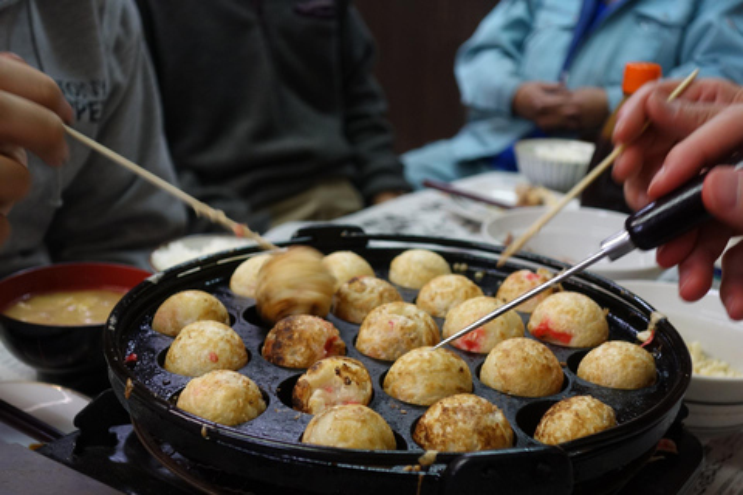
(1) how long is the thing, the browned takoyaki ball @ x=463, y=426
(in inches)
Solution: The estimate for the length of the browned takoyaki ball @ x=463, y=426 is 1.5 in.
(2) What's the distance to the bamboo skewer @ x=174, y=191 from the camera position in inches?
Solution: The z-distance from the camera to the bamboo skewer @ x=174, y=191 is 19.1 in.
